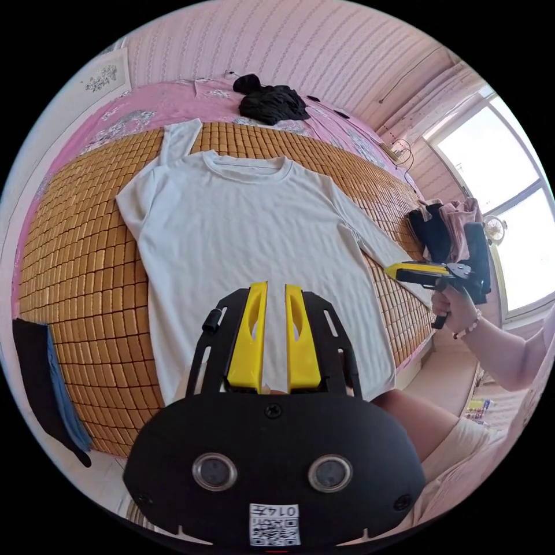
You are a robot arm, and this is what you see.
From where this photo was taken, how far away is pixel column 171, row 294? Approximately 25.5 centimeters.
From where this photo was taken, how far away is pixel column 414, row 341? Approximately 46.3 centimeters.
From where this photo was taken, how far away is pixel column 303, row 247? Approximately 37.9 centimeters.
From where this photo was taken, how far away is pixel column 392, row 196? Approximately 69.9 centimeters.
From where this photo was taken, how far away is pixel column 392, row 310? Approximately 45.2 centimeters.
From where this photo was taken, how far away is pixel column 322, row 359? Approximately 6.9 centimeters.
